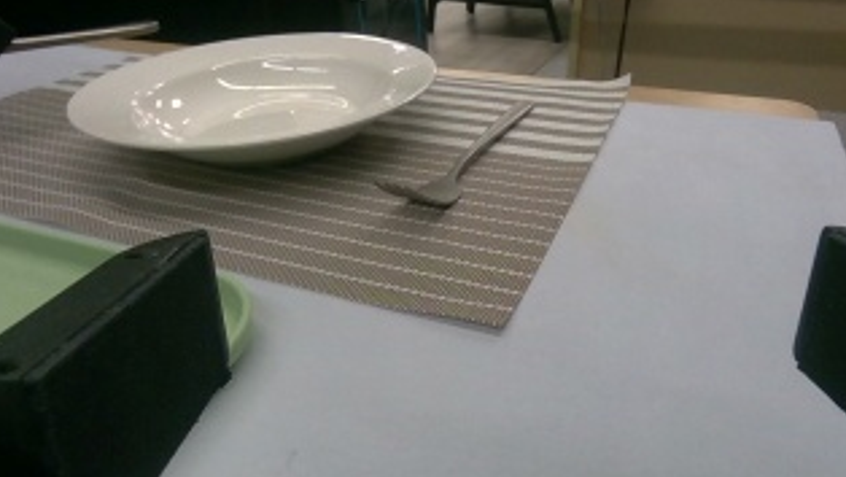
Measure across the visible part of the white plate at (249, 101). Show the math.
True span ≈ 19.1 cm
Opposite edges: (71, 121), (430, 81)
Apparent span = √((430 − 71)² + (121 − 81)²) = 361 px
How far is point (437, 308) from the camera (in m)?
0.22
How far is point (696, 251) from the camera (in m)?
0.25
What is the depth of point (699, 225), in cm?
27.1
